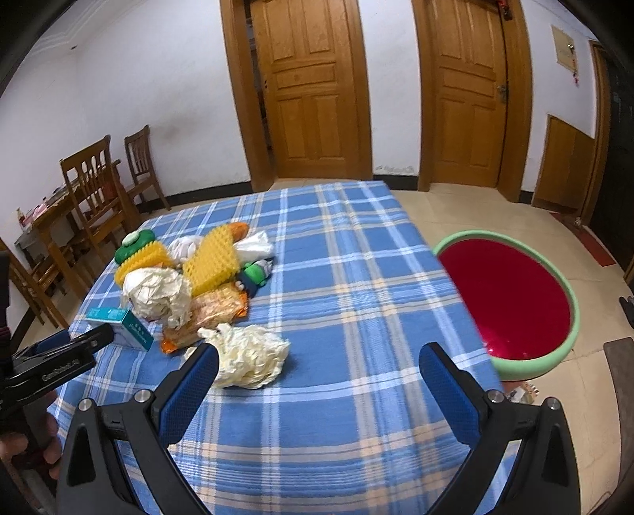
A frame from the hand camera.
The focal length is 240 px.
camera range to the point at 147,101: 4.4 feet
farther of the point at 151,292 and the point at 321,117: The point at 321,117
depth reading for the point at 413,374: 0.5 feet
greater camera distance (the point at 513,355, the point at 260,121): The point at 260,121
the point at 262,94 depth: 5.5 feet
